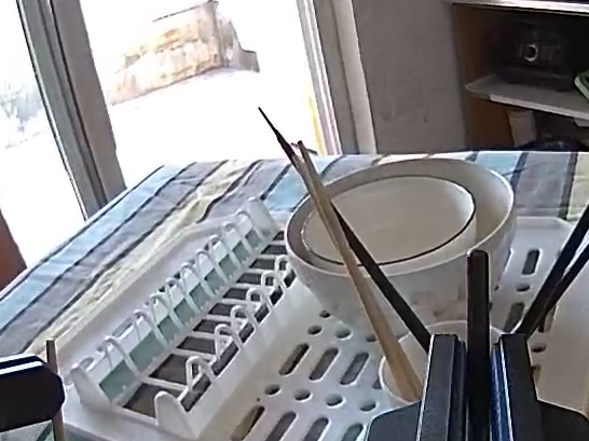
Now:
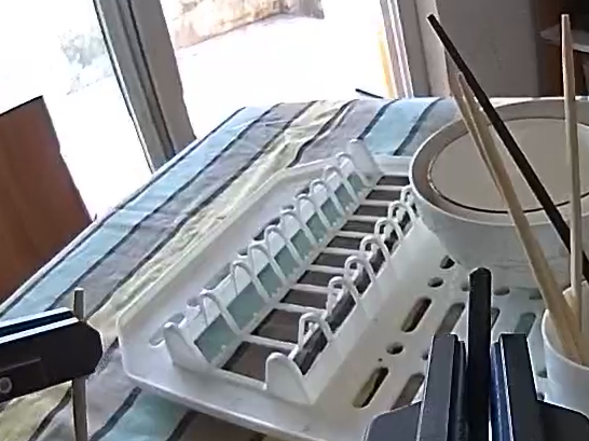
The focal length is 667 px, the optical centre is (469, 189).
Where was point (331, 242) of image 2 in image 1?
[226, 293]
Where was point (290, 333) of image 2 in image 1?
[182, 376]
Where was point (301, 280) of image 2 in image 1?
[197, 328]
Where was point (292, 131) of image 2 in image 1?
[204, 188]
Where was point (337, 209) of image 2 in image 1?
[234, 263]
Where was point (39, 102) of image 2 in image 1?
out of view
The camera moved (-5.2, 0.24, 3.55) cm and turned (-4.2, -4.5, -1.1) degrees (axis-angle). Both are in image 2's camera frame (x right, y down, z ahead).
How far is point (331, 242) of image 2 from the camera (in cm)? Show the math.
Match in image 1: (226, 293)
Lens distortion: too large to triangulate
Depth: about 49.1 cm
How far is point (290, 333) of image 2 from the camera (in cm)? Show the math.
Match in image 1: (182, 376)
Lens distortion: too large to triangulate
Depth: about 40.4 cm
